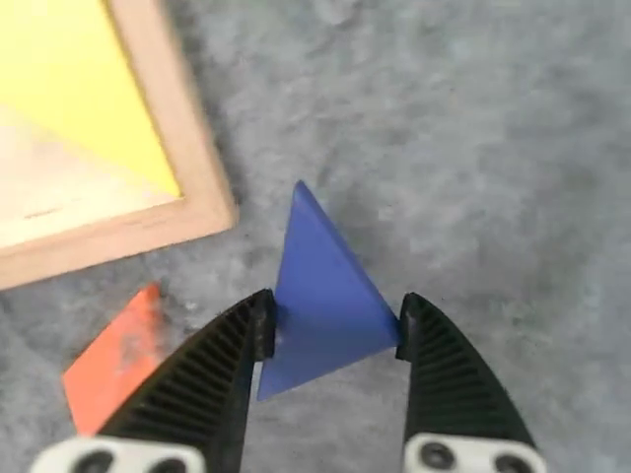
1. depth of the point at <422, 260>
14.2cm
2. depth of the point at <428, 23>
11.3cm
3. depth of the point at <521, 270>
14.6cm
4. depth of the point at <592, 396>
17.3cm
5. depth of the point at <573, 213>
13.8cm
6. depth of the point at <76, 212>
12.7cm
